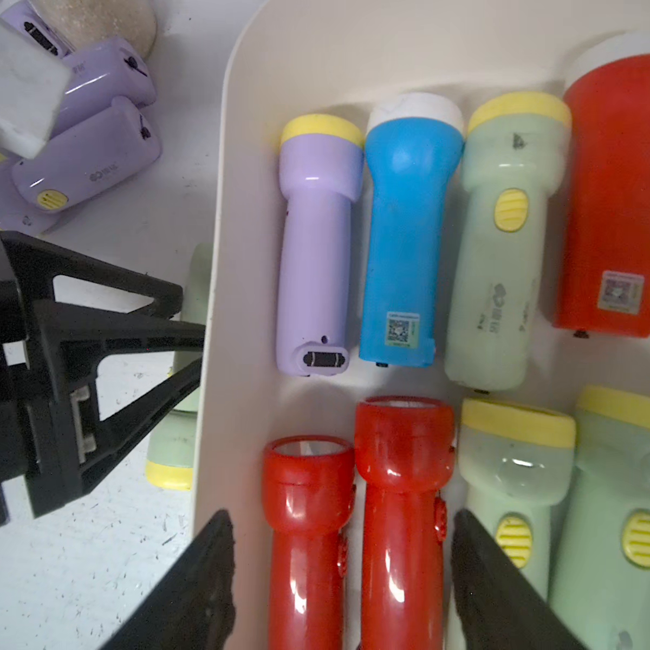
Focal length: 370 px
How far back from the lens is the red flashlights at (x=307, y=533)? 15.9 centimeters.
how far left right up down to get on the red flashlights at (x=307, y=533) Left: 1.6 centimeters, down: 6.1 centimeters.
